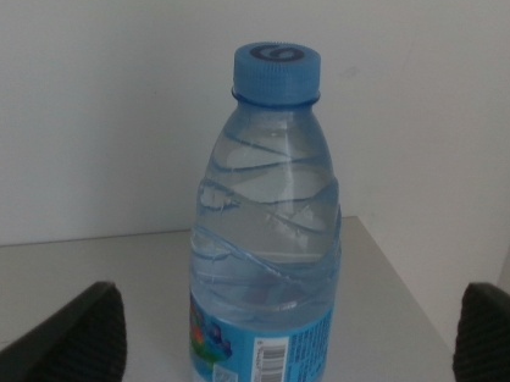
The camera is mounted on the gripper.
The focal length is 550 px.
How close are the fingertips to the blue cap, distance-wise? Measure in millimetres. 100
